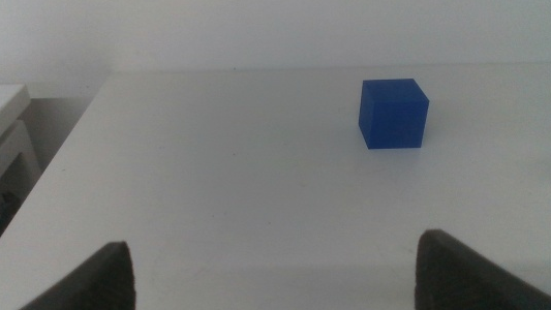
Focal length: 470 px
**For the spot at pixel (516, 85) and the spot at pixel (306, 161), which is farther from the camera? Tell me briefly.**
The more distant is the spot at pixel (516, 85).

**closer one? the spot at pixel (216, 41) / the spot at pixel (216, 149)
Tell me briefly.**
It looks like the spot at pixel (216, 149) is nearer.

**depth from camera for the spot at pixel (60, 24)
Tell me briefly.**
The depth is 594 mm.

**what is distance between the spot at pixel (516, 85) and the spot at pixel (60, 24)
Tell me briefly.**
576 mm

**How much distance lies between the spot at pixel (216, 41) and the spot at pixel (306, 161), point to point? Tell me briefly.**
About 251 mm.

